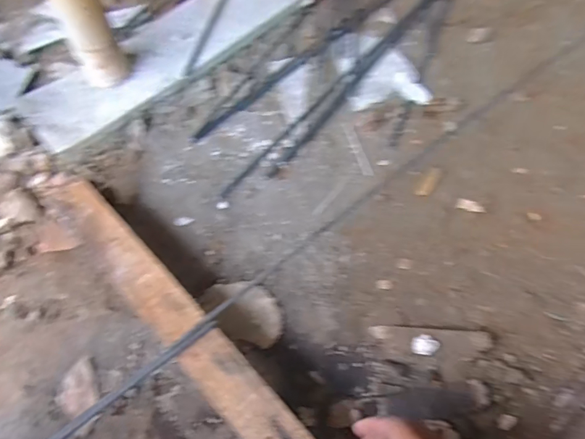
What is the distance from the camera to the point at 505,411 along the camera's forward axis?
537 mm

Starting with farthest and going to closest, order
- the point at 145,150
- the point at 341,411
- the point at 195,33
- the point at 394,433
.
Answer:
the point at 195,33 > the point at 145,150 > the point at 341,411 > the point at 394,433

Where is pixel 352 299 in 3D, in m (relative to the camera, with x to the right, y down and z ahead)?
(0.077, 0.106, 0.596)

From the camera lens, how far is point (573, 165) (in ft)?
2.291

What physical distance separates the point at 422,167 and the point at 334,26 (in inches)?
12.70

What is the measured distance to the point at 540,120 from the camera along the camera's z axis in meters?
0.727

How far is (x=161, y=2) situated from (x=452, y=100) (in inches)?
21.99

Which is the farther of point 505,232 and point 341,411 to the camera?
point 505,232

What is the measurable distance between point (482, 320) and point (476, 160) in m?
0.239

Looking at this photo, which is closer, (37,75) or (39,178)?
(39,178)

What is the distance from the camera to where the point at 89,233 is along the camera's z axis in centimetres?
57.0

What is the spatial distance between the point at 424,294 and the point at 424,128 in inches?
10.75

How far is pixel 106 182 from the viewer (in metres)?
0.657

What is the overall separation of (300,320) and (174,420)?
0.632ft

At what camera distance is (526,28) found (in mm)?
829

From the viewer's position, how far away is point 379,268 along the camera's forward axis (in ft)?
2.024

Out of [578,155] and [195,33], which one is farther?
[195,33]

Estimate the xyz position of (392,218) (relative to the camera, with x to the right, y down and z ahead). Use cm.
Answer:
(14.0, -0.1, 64.8)

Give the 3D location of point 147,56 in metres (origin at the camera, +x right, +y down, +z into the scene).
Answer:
(-0.247, -0.273, 0.766)

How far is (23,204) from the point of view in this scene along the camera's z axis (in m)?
0.621

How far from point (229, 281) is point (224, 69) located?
0.381m

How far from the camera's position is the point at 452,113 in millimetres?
735

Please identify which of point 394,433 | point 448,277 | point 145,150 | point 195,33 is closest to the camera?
point 394,433
